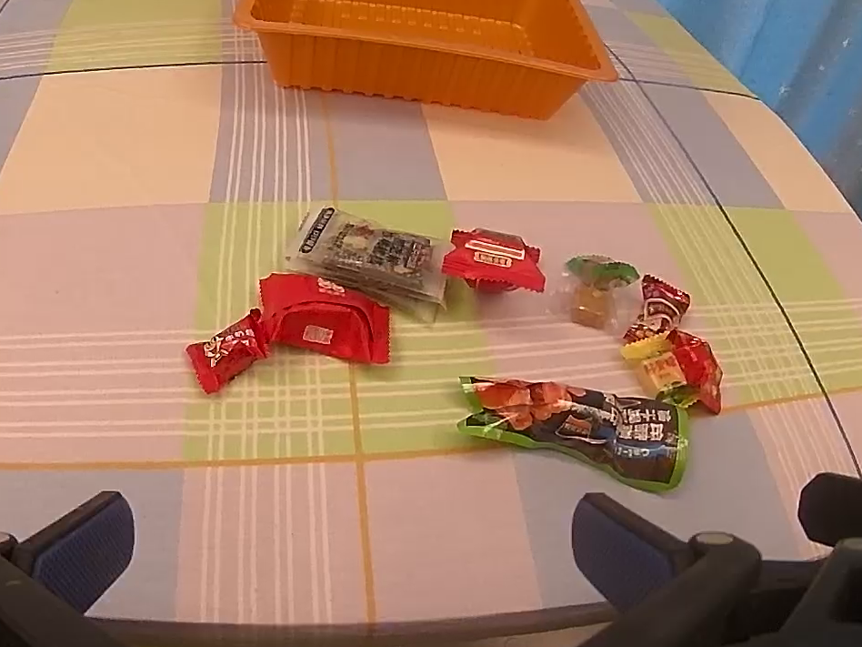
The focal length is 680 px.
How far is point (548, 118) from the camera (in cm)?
49.5
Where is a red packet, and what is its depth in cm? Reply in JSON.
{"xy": [318, 314], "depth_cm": 31.8}
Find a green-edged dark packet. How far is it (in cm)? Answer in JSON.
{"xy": [636, 441], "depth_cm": 29.3}
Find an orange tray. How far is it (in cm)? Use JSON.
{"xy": [435, 43], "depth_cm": 42.4}
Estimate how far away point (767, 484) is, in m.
0.302
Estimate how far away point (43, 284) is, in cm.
34.4
